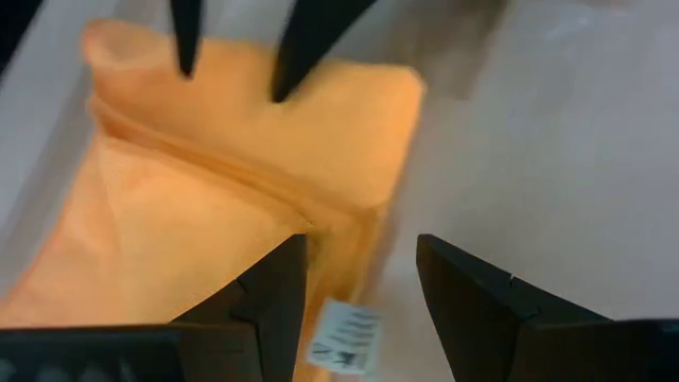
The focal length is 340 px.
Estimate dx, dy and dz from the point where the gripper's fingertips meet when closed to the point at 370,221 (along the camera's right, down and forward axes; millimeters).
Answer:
(1, -8, 15)

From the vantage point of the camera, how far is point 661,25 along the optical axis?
4.69 inches

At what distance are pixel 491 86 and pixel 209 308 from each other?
12.3cm

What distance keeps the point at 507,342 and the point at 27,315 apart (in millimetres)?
198

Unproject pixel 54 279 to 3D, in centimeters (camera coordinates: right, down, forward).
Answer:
(-13.2, 4.1, 16.0)

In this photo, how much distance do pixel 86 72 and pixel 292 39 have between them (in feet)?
0.50

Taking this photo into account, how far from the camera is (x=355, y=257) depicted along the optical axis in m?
0.12

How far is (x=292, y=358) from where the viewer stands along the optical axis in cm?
8.6

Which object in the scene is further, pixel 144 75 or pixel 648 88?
pixel 144 75

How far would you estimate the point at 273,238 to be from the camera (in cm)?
12.8

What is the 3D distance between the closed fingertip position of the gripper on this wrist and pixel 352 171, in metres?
0.03

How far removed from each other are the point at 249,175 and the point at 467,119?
8.5 centimetres

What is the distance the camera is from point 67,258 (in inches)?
6.34

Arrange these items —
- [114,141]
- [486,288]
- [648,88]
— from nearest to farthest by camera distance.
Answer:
[486,288] → [648,88] → [114,141]

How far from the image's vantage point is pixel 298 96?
0.13 m

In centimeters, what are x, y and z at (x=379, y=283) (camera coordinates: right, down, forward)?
(1.5, 3.4, 12.6)

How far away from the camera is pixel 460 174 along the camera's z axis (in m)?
0.13

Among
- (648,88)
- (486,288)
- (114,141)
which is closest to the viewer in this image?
(486,288)

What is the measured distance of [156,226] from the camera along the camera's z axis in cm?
14.1

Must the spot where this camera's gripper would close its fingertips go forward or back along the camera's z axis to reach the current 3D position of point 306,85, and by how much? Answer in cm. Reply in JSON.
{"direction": "forward", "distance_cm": 2.1}

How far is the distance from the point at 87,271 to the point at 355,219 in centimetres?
12.9

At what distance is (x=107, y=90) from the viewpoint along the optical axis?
144 millimetres

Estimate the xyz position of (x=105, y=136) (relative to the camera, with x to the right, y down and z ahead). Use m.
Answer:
(-0.096, -0.023, 0.142)

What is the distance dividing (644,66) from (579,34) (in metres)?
0.02

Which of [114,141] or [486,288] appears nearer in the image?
[486,288]

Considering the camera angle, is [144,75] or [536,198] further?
[144,75]

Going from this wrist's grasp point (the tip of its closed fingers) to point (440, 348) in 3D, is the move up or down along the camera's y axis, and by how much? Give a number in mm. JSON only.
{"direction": "down", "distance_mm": 35}
